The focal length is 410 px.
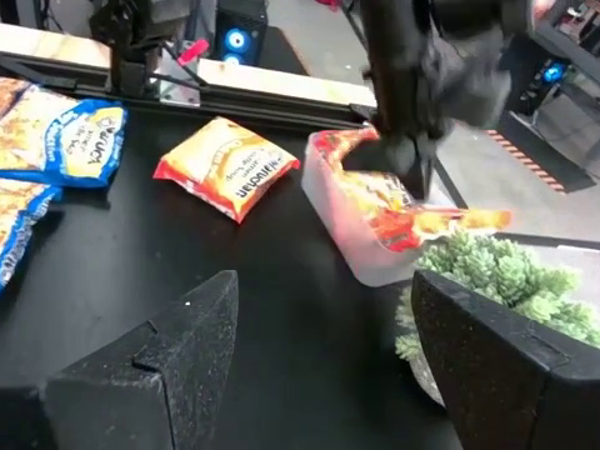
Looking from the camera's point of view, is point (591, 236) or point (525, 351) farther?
point (591, 236)

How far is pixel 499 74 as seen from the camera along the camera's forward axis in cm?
32.4

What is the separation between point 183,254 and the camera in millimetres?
381

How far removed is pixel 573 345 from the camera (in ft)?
0.22

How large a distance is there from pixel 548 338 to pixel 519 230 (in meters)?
2.26

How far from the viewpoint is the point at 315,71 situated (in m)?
2.70

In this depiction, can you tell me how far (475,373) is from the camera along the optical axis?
0.254 feet

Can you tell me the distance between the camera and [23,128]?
0.40m

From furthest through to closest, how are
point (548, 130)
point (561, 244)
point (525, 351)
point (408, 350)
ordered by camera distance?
point (548, 130)
point (561, 244)
point (408, 350)
point (525, 351)

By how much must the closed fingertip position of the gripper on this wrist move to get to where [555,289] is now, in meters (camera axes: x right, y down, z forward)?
(0.164, 0.026, 0.167)

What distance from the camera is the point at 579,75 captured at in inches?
121.64

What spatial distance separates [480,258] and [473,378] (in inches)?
9.37

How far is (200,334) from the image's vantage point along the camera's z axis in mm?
74

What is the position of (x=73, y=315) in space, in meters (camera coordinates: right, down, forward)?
(-0.177, 0.071, 0.313)

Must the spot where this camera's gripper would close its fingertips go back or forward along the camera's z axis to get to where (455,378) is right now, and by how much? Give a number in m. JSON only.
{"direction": "back", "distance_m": 0.024}

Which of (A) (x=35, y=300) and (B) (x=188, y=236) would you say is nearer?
(A) (x=35, y=300)

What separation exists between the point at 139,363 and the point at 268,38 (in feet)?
10.19

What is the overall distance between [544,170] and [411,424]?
275.4 centimetres

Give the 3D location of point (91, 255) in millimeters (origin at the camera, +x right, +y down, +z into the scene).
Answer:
(-183, 27, 354)

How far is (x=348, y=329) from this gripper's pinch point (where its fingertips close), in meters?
0.28

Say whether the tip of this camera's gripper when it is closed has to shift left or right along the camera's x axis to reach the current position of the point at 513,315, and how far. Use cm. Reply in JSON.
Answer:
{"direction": "right", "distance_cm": 3.1}

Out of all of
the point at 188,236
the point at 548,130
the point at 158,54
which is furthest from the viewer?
the point at 548,130

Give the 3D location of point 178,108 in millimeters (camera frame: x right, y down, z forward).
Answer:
(-158, -151, 522)

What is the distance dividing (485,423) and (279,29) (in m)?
3.32

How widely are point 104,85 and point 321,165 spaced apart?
0.998 feet

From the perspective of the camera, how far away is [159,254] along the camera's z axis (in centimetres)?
37.4

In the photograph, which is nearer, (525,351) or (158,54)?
(525,351)
